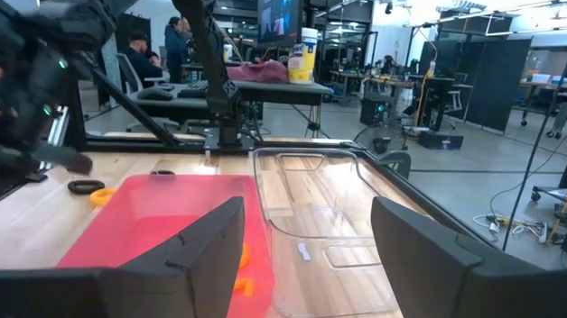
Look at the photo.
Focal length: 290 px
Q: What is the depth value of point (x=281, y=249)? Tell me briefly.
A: Relative to the camera, point (x=281, y=249) sits at a depth of 0.40 m.
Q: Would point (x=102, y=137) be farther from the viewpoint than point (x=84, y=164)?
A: yes
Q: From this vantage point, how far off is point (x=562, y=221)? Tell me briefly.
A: Point (x=562, y=221) is at a depth of 2.14 m.
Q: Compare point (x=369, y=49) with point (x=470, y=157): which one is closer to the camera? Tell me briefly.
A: Comparing point (x=369, y=49) with point (x=470, y=157), the nearer to the camera is point (x=470, y=157).
